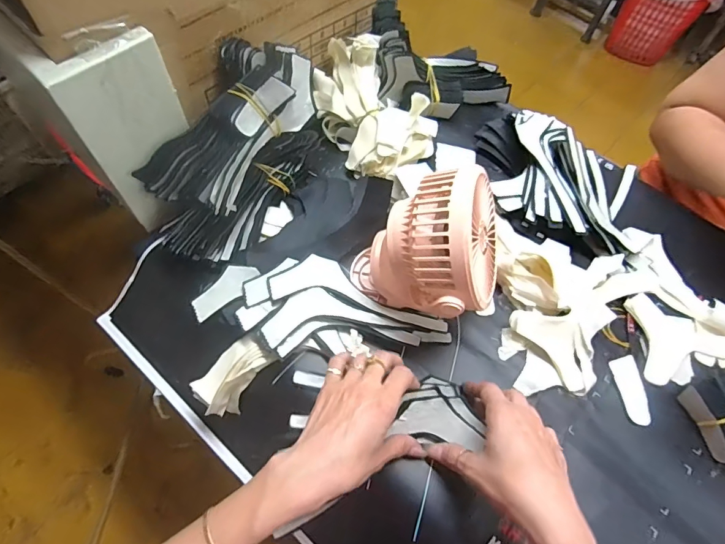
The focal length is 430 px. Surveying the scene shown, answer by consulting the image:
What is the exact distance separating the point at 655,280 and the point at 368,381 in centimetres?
37.1

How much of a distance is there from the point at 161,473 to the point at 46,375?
384mm

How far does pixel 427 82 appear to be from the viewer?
58.0 cm

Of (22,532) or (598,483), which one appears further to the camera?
(22,532)

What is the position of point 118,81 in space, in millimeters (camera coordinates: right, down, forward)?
(-215, -168, 367)

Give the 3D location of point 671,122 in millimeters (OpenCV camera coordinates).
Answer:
(417, -203, 588)

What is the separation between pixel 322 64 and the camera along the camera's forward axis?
1.896 ft

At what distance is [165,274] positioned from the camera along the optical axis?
1.655 ft

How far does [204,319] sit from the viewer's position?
1.428 ft

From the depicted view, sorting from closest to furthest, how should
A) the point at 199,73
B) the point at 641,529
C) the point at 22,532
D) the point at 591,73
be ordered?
the point at 641,529, the point at 199,73, the point at 22,532, the point at 591,73

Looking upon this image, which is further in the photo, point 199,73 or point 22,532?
point 22,532

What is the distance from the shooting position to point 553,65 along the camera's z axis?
1.989 metres

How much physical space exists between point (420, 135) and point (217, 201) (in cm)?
26.9

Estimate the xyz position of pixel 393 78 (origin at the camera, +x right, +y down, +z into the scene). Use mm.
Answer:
(41, -261, 573)

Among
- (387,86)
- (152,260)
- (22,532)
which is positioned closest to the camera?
(152,260)

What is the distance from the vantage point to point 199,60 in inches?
17.19

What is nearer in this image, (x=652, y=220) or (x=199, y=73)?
(x=199, y=73)

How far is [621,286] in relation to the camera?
1.594ft

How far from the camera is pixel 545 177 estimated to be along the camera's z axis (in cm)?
51.6

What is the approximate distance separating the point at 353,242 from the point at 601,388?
0.970 ft

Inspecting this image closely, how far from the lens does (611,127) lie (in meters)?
1.577

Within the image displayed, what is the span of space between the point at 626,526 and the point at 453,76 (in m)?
0.547

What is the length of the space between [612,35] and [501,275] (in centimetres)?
180.8
